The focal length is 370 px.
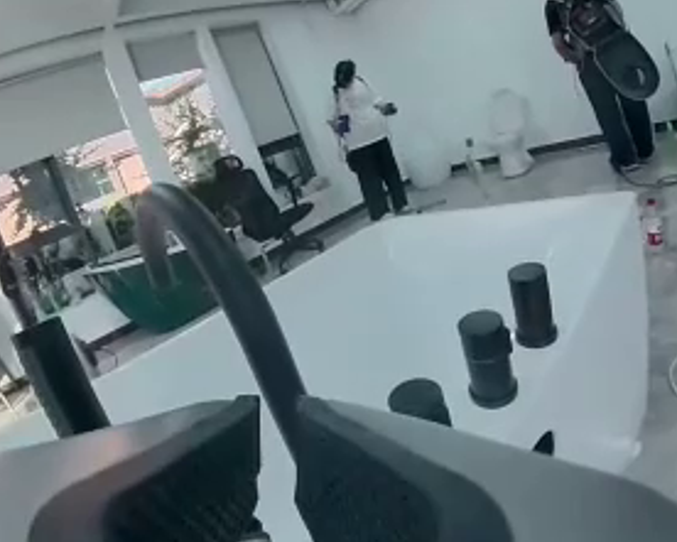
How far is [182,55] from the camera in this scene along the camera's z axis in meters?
3.165

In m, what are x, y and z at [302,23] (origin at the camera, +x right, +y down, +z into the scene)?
(-0.358, -3.009, 3.900)

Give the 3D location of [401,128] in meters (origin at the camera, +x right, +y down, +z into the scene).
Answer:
(0.876, -1.883, 4.752)

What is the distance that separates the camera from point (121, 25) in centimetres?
269.1

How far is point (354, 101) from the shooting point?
3.078 m

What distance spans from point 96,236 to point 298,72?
288.2 centimetres

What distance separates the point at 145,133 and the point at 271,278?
1.830 metres

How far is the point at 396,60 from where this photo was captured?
4.236 m

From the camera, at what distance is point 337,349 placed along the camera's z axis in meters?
0.999

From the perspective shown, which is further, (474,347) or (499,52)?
(499,52)

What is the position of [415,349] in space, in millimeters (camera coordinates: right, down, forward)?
(226, 229, 1090)

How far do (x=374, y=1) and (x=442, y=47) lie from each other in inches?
44.52

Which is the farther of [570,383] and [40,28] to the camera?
[40,28]

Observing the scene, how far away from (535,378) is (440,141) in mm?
4569

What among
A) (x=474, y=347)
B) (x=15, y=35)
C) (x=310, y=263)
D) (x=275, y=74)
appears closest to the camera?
(x=474, y=347)

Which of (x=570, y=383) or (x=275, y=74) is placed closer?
(x=570, y=383)

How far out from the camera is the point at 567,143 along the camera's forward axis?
3.423 m

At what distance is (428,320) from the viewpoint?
3.575 feet

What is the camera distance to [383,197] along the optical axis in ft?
11.250

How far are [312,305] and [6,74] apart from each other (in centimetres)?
347.7

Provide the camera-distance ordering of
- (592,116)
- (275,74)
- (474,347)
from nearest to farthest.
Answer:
1. (474,347)
2. (592,116)
3. (275,74)

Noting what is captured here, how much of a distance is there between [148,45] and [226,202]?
1816mm

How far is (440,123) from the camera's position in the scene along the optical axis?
14.221 feet
